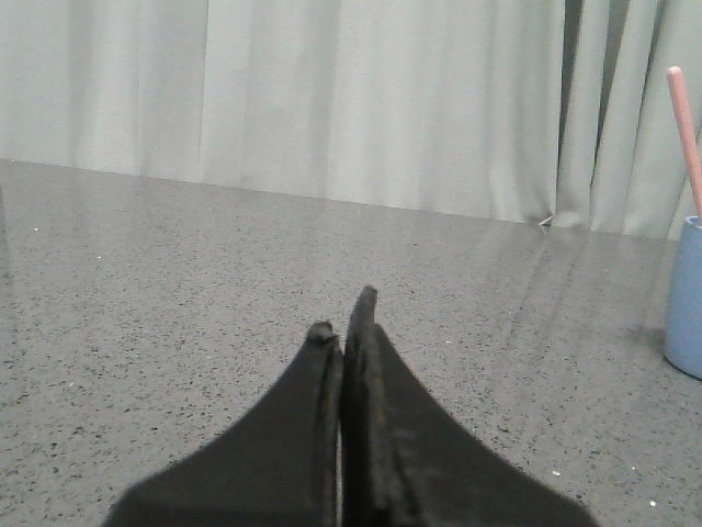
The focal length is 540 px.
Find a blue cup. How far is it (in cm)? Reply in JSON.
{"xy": [683, 332], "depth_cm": 38.4}
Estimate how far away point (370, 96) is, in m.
0.757
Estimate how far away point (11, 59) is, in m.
0.752
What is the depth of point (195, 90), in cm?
75.6
